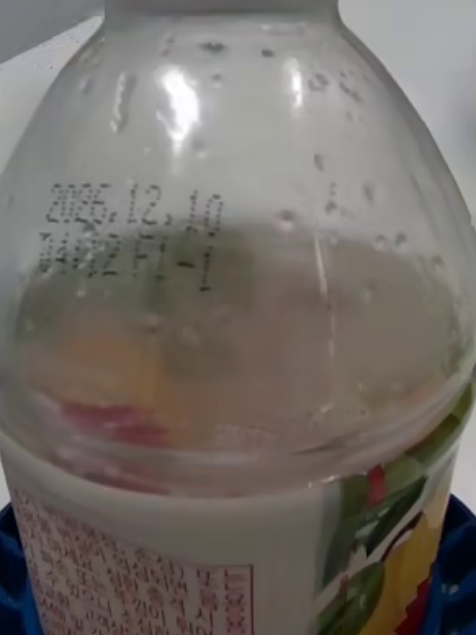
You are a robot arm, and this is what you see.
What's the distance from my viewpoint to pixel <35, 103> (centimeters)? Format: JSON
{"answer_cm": 72.1}
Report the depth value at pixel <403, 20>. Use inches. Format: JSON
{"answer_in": 22.8}
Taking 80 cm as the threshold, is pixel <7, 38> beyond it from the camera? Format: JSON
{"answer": true}
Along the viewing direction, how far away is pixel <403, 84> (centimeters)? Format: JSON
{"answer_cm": 52.3}
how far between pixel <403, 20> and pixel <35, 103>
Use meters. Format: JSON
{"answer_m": 0.411}
